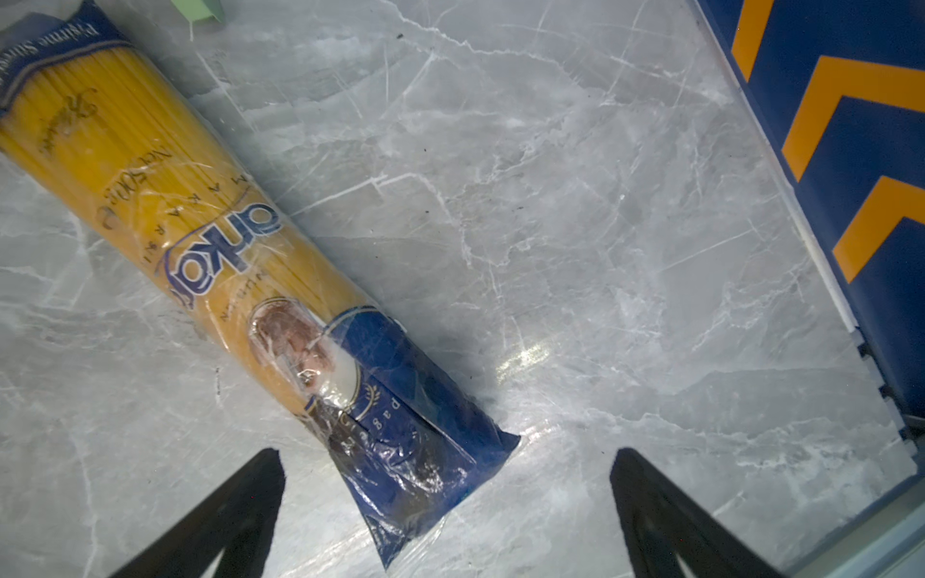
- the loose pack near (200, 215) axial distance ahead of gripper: 0.08 meters
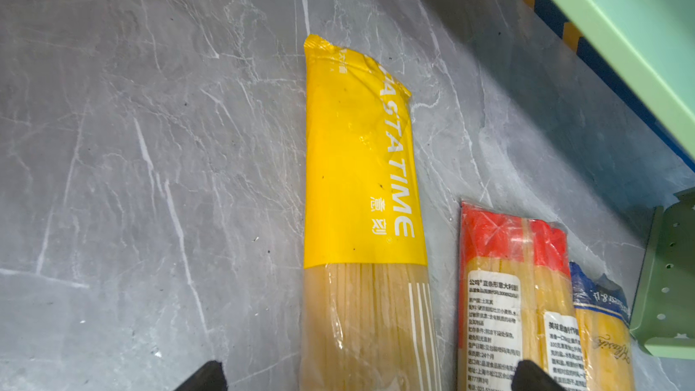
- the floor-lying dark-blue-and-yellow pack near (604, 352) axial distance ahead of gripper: 0.07 meters
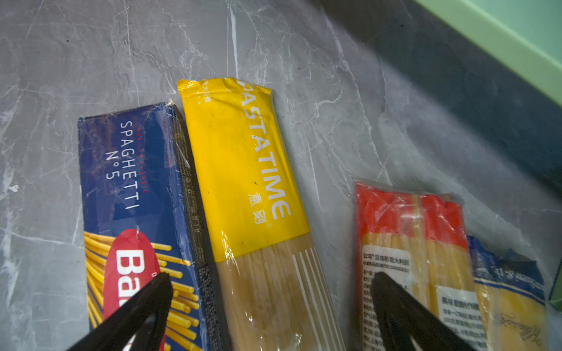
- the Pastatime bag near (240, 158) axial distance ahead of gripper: 0.09 meters
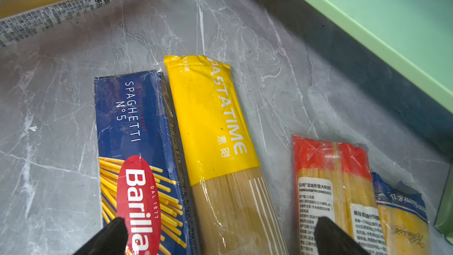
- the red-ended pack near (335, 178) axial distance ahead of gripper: 0.09 meters
